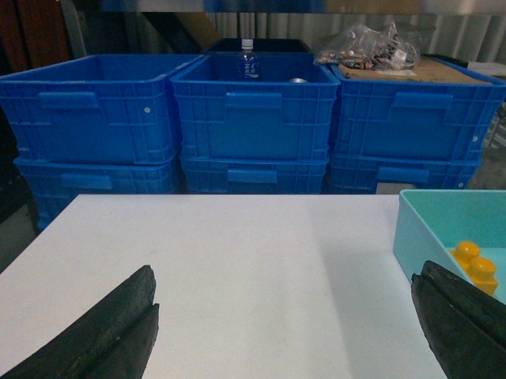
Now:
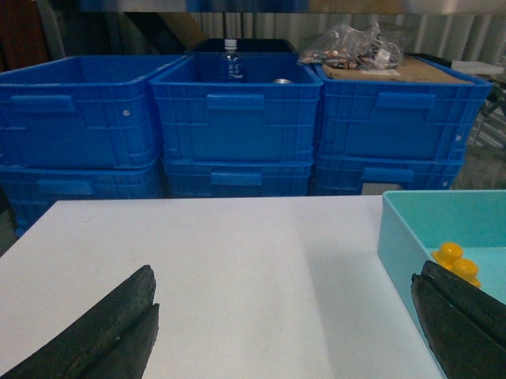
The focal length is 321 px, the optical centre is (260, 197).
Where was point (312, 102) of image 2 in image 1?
[329, 101]
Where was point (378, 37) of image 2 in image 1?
[395, 37]
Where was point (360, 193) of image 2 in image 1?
[375, 192]
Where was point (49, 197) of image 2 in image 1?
[71, 190]
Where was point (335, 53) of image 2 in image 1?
[351, 53]
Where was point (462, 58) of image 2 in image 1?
[478, 59]
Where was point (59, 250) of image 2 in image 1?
[82, 242]
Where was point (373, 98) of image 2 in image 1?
[390, 98]
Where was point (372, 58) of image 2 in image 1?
[389, 58]
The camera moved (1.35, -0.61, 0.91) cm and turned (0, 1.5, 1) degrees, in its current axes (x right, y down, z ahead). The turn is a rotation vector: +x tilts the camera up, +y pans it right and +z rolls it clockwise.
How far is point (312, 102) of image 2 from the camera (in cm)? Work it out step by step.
Same point in image 1: (329, 101)
Lens distortion: small
Corrected for the turn = (329, 101) rotated by (0, -1.5, -1) degrees = (319, 100)
Shift in x = 319 - 312 = 7 px, too small to triangulate
Depth ≈ 58.8 cm
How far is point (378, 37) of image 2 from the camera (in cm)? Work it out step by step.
Same point in image 1: (395, 37)
Lens distortion: small
Corrected for the turn = (395, 37) rotated by (0, -1.5, -1) degrees = (382, 36)
Shift in x = 382 - 378 = 4 px, too small to triangulate
Depth ≈ 78.3 cm
